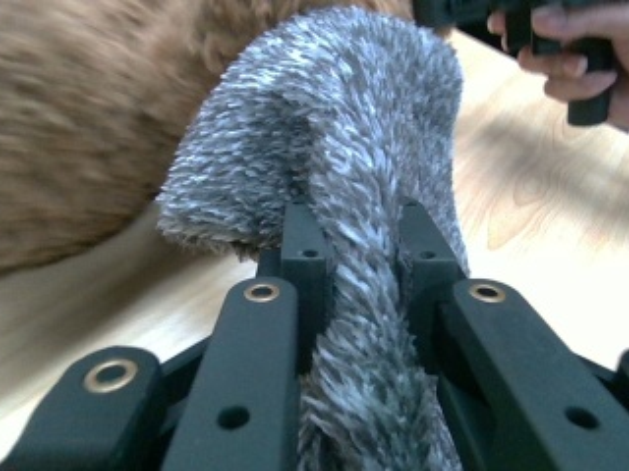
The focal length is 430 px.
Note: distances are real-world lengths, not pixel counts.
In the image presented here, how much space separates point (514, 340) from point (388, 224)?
0.038 meters

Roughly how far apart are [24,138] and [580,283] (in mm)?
281

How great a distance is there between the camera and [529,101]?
0.385 metres

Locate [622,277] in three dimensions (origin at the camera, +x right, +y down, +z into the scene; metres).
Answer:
(0.188, 0.026, 0.255)

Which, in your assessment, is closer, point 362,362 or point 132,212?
point 362,362

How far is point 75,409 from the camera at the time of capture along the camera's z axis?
0.177ft

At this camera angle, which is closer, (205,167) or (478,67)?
(205,167)

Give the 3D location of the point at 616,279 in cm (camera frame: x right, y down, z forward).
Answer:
(18.3, 2.7, 25.2)

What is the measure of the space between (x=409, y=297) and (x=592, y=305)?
0.206m

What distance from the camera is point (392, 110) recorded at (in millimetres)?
105

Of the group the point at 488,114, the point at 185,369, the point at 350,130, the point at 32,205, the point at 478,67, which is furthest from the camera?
the point at 478,67

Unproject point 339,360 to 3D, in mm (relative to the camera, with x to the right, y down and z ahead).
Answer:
(5, 24, 83)

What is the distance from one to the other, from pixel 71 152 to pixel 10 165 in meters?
0.020

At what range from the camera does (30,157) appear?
152 millimetres

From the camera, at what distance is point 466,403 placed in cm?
7.0

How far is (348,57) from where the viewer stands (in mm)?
102

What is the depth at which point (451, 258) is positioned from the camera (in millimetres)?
84

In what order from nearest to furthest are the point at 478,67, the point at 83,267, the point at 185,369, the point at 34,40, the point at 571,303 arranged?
the point at 185,369 → the point at 34,40 → the point at 83,267 → the point at 571,303 → the point at 478,67

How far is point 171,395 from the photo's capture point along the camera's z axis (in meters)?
0.068

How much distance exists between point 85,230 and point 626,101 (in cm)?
32.1

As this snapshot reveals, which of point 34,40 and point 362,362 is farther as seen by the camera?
point 34,40

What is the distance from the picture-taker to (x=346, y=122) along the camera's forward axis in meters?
0.099

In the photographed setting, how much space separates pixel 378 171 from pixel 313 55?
3.4 cm
